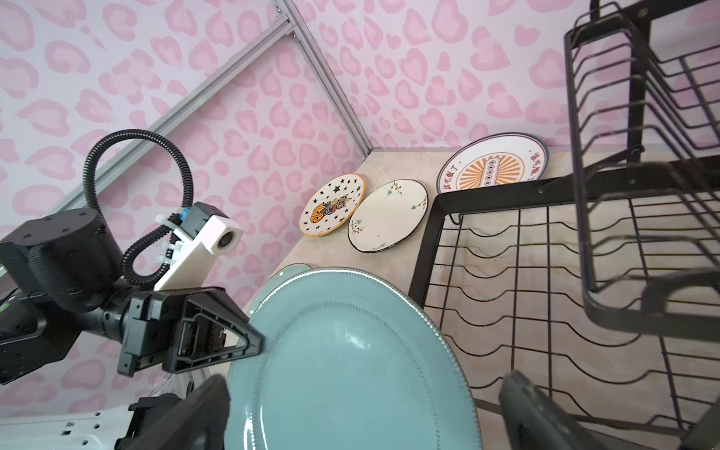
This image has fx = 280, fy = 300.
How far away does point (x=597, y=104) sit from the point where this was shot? approximately 44.6 centimeters
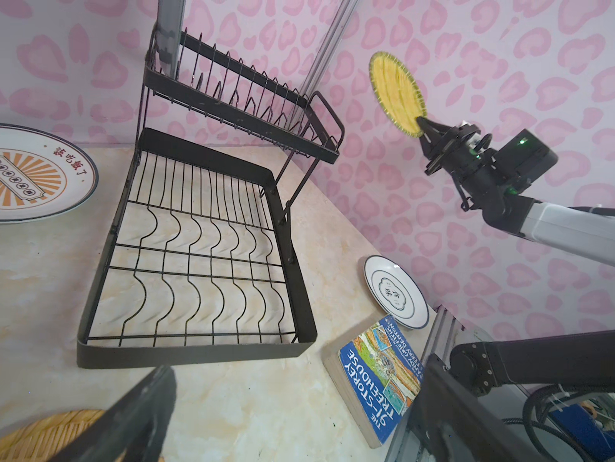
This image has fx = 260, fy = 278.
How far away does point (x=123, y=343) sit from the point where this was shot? approximately 30.2 centimeters
